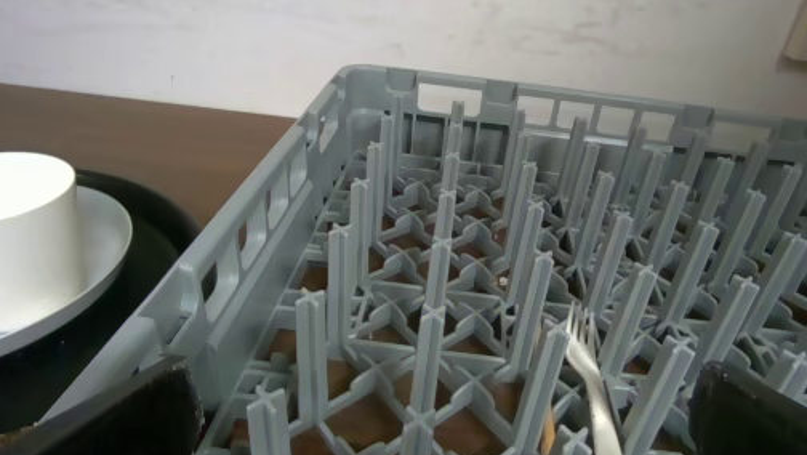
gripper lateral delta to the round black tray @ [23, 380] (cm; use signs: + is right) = -22
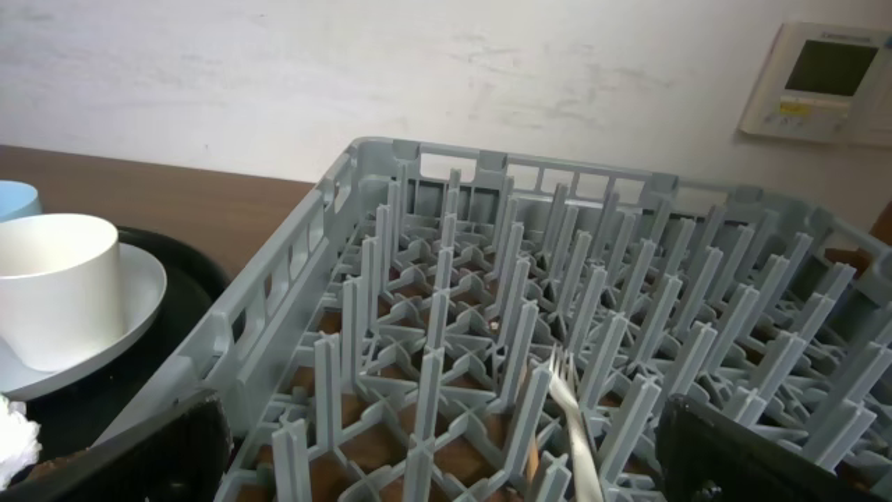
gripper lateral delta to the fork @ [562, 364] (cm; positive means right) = 9
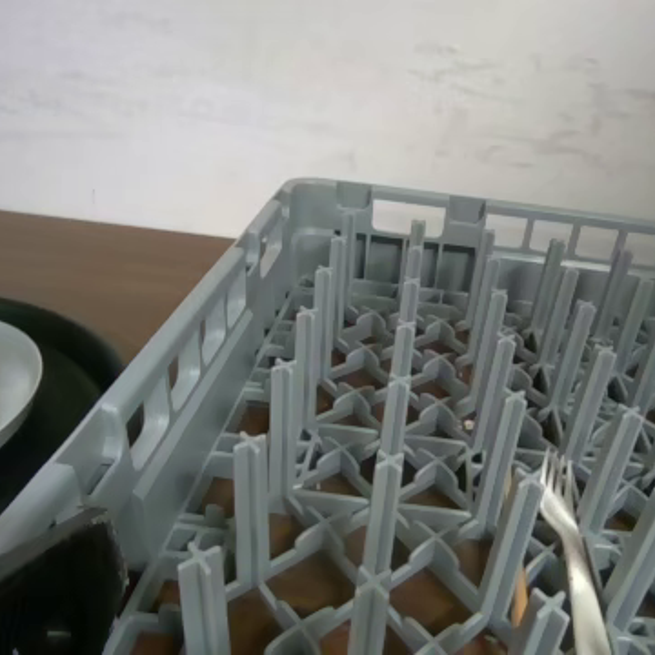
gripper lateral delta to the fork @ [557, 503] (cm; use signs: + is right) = 8
